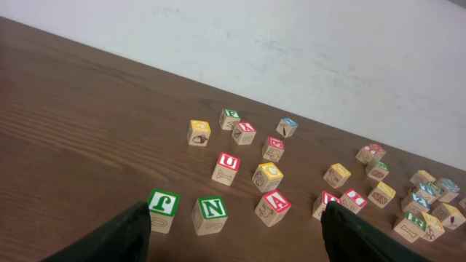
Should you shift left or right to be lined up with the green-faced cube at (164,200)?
left
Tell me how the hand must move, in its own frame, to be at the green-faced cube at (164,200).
73 mm left / 100 mm down / 118 mm forward
